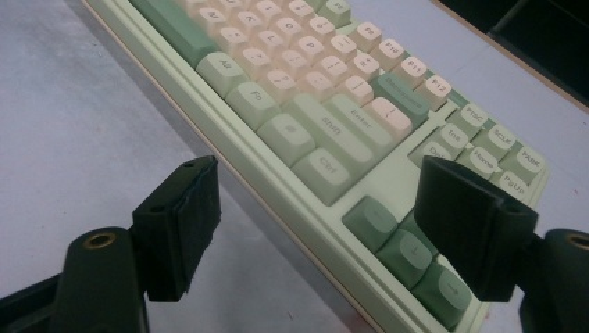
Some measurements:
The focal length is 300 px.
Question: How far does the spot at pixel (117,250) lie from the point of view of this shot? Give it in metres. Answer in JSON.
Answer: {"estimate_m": 0.062}

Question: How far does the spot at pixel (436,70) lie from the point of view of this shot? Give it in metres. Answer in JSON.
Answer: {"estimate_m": 0.282}

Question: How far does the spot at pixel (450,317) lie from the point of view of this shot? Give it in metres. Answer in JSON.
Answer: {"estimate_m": 0.111}

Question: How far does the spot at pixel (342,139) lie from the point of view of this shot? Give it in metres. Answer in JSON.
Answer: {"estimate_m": 0.140}

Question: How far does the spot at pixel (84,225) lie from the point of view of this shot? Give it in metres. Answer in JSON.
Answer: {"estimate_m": 0.113}

